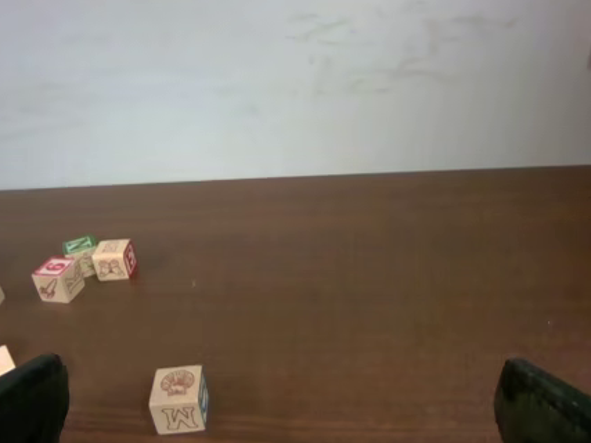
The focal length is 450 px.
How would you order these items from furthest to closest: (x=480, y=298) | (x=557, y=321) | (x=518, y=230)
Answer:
(x=518, y=230), (x=480, y=298), (x=557, y=321)

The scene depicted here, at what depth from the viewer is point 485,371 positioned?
0.318 meters

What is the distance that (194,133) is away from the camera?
23.93 inches

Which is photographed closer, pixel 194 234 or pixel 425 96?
pixel 194 234

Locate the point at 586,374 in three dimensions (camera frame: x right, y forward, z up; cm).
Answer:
(19.7, 31.1, -10.4)

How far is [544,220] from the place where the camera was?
494 mm

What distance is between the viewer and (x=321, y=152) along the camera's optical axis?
2.026 feet

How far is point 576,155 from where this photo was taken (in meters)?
0.611

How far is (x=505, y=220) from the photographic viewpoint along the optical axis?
0.498 metres

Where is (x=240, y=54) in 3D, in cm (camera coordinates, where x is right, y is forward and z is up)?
(-6.9, 55.5, 20.8)

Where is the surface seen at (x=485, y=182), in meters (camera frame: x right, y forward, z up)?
(0.244, 0.586, 0.051)

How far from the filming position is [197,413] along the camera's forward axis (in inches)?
10.94

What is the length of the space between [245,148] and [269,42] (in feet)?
0.473

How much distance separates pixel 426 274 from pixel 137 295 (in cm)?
26.9

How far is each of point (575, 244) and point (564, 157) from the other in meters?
0.213

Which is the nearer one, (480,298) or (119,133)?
(480,298)

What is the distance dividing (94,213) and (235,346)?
323 millimetres

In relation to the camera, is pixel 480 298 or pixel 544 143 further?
pixel 544 143

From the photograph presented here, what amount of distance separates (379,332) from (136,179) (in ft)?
1.442

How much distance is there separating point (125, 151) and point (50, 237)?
16.4cm

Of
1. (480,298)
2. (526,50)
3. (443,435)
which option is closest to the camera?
(443,435)

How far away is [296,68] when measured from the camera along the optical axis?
562 millimetres

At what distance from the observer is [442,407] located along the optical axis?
295mm
